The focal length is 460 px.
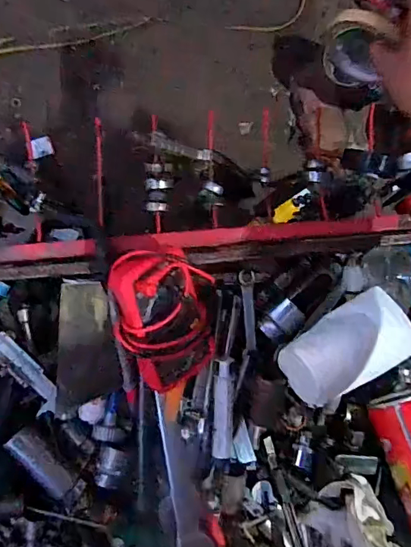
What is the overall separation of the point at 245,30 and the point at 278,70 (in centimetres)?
15.4

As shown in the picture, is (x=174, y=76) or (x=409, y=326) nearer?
(x=409, y=326)

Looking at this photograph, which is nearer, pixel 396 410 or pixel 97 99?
pixel 396 410

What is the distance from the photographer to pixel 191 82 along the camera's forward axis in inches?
50.38

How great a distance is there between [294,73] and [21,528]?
112.1cm

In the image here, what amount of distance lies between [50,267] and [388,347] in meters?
0.342

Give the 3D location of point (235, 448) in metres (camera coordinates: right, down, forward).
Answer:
(0.033, 0.186, 0.516)

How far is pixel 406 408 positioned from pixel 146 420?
262 millimetres

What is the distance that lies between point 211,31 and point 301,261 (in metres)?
1.021

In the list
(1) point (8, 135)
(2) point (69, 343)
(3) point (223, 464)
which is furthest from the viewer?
(1) point (8, 135)

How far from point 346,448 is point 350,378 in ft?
0.326

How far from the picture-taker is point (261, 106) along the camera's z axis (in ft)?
4.147

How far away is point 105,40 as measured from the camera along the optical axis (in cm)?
117.2

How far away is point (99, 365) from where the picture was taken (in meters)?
0.461

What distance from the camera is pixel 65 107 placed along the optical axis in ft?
4.000

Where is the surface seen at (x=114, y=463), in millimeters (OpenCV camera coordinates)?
(-94, 195, 501)

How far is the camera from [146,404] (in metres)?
0.493

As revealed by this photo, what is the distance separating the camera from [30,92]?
3.831 feet

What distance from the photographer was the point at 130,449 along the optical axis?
0.497m

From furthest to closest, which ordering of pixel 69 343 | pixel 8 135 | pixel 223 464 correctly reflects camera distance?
1. pixel 8 135
2. pixel 223 464
3. pixel 69 343

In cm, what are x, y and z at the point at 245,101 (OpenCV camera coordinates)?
(11.5, -49.3, 127.1)

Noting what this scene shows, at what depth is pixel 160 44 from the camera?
124.1 cm

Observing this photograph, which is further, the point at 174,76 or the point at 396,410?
the point at 174,76
